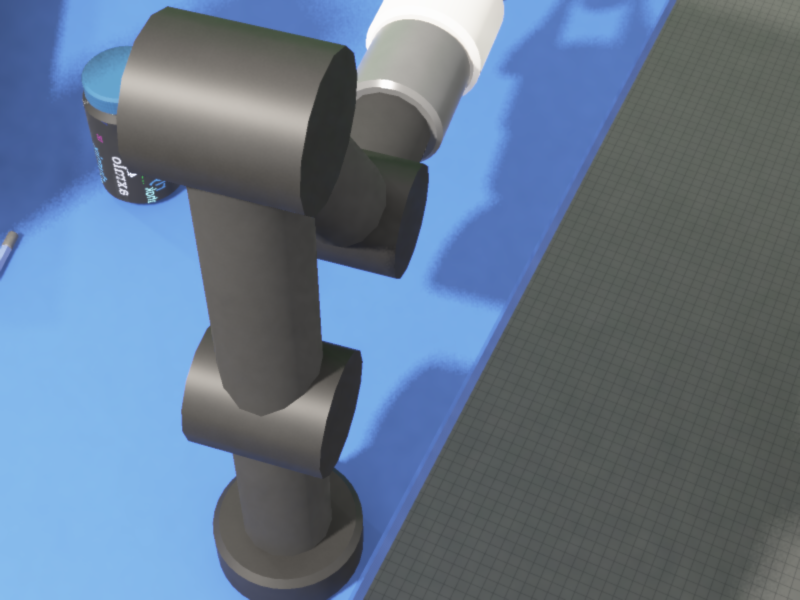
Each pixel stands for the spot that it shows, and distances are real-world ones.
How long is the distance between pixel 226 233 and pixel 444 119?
27.6 centimetres

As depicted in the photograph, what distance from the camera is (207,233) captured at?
0.535 metres

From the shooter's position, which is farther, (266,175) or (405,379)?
(405,379)

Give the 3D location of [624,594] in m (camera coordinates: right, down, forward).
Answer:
(0.267, 0.351, 1.562)

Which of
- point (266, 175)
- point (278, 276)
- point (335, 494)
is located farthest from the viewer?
point (335, 494)

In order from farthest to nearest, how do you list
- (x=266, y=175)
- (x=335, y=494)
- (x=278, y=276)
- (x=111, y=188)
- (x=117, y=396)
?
(x=111, y=188)
(x=117, y=396)
(x=335, y=494)
(x=278, y=276)
(x=266, y=175)

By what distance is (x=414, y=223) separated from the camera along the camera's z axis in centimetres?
74.0

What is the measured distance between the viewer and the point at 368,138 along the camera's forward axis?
2.418 feet

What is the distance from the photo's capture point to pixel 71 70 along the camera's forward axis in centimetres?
104.6

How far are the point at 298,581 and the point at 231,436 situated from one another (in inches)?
5.39

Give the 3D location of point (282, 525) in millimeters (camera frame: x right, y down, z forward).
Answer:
(-65, 124, 720)

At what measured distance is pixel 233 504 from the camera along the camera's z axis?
769mm

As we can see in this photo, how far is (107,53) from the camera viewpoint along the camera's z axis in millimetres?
903

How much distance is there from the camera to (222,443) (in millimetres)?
649

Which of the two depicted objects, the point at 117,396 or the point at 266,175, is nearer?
the point at 266,175

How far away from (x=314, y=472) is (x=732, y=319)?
4.185 ft

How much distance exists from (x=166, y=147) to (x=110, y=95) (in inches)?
16.31

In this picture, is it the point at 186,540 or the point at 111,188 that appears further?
the point at 111,188

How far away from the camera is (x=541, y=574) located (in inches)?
62.05

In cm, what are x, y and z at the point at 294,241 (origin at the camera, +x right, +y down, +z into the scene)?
(-4.4, -2.4, 54.1)

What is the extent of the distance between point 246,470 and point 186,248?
289 millimetres

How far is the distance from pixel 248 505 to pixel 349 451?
0.418 feet

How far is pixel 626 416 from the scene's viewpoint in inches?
67.57
